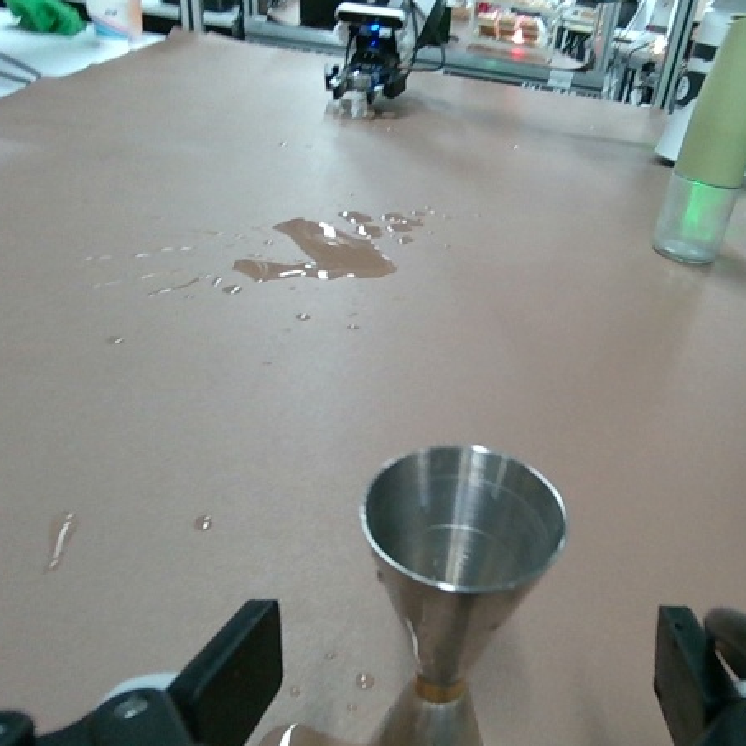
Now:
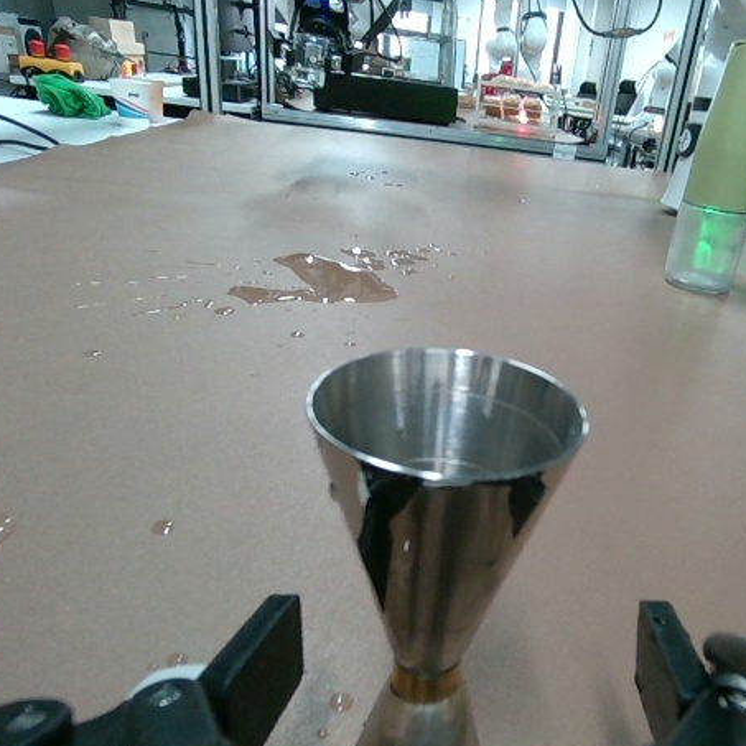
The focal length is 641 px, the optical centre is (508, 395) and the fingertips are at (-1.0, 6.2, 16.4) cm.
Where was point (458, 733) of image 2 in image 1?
[462, 722]
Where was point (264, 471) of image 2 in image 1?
[285, 467]
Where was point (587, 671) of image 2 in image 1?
[565, 652]
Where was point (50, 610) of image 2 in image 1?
[120, 601]
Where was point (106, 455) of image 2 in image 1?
[143, 451]
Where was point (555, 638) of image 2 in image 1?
[539, 623]
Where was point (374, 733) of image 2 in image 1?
[400, 720]
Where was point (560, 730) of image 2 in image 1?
[541, 703]
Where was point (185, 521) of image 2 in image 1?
[221, 517]
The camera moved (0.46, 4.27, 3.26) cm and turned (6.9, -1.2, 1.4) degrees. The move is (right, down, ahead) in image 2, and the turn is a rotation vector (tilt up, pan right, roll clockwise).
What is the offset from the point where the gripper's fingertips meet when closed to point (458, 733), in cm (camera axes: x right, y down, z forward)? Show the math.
In image 1: (462, 722)
Lens distortion: small
With the camera's turn undone = (462, 722) rotated by (-6.9, 1.2, -1.4) degrees = (482, 827)
Shift in y = 827 - 733 = 94 px
Pixels from centre = 827 - 395 = 432 px
Depth = (focal length × move down - pixels from centre × move ahead) / shift = (641 × 4.27 - 432 × 3.26) / 94 = (2737.07 - 1408.32) / 94 = 1328.75 / 94 = 14.1 cm
Right of the camera = (x - centre x) × depth / focal length = (458 - 508) × 14.1 / 641 = -1.1 cm
Down from the camera = (y - centre y) × depth / focal length = (733 - 395) × 14.1 / 641 = 7.4 cm
Offset = (right, down, depth) - fingertips = (-1.1, 7.4, 14.1) - (-1.0, 6.2, 16.4) = (-0.1, 1.2, -2.3) cm
Between the fingers? maybe
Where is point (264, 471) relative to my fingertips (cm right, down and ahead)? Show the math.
In image 1: (285, 467)
Lens distortion: small
With the camera's turn undone = (285, 467) rotated by (-6.9, 1.2, -1.4) degrees = (298, 551)
Shift in y = 551 - 471 = 80 px
Pixels from centre = 551 - 395 = 156 px
Depth = (focal length × move down - pixels from centre × move ahead) / shift = (641 × 4.27 - 156 × 3.26) / 80 = (2737.07 - 508.56) / 80 = 2228.51 / 80 = 27.9 cm
Right of the camera = (x - centre x) × depth / focal length = (264 - 508) × 27.9 / 641 = -10.6 cm
Down from the camera = (y - centre y) × depth / focal length = (471 - 395) × 27.9 / 641 = 3.3 cm
Offset = (right, down, depth) - fingertips = (-10.6, 3.3, 27.9) - (-1.0, 6.2, 16.4) = (-9.6, -2.9, 11.5) cm
Between the fingers? no
